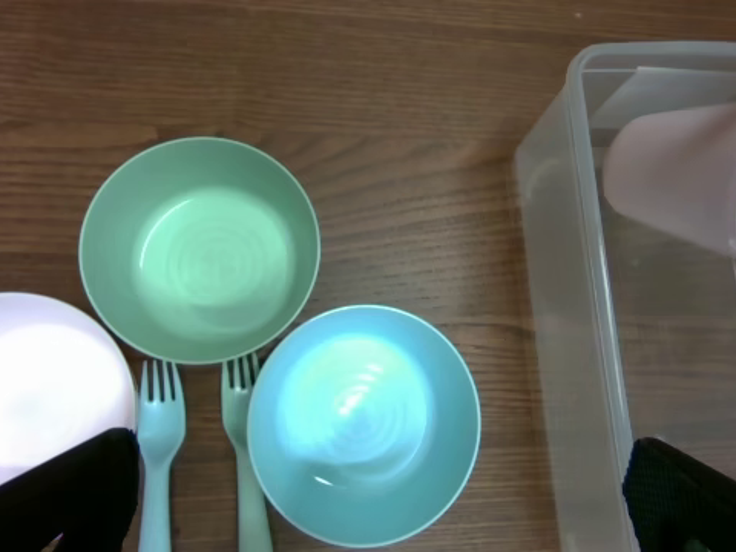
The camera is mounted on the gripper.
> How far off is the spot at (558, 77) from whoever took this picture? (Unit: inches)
I'd estimate 14.2 inches.
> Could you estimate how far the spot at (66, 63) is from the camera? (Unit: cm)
Roughly 31.6 centimetres.
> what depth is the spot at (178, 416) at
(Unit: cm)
Approximately 28.1 centimetres.
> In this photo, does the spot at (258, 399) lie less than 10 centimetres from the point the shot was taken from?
no
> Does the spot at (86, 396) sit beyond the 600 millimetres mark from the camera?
no
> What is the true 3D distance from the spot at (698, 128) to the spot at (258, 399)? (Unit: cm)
Roughly 25.7 centimetres.
